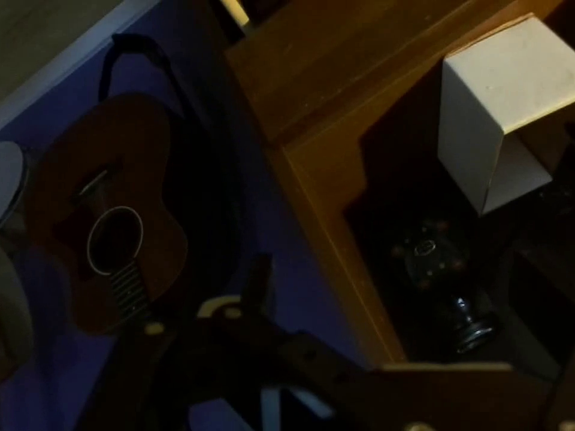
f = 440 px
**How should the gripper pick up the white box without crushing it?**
Grip one wall lightly.

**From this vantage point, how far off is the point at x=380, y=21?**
35.9 centimeters

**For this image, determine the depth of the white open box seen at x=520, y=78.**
32.1 centimeters

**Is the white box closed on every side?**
No, the white box has an open side.

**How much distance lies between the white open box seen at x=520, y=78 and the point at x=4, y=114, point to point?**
153.1 centimeters

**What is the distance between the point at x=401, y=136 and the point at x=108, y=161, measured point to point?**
60.0 centimeters

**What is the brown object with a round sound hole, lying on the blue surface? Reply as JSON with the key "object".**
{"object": "guitar or ukulele"}

